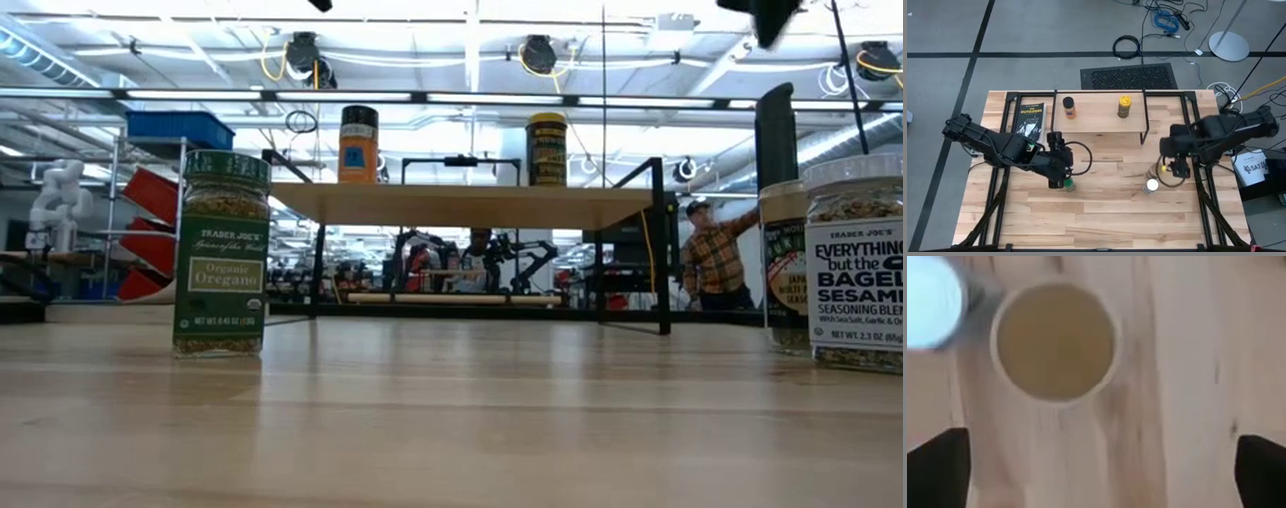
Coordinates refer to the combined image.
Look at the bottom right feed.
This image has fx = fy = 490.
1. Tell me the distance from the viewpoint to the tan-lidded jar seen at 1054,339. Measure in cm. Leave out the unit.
21.6
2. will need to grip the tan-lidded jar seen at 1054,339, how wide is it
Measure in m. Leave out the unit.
0.057
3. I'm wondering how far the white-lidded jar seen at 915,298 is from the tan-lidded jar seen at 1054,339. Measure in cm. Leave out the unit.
6.5
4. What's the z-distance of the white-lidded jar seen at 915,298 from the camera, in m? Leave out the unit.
0.218
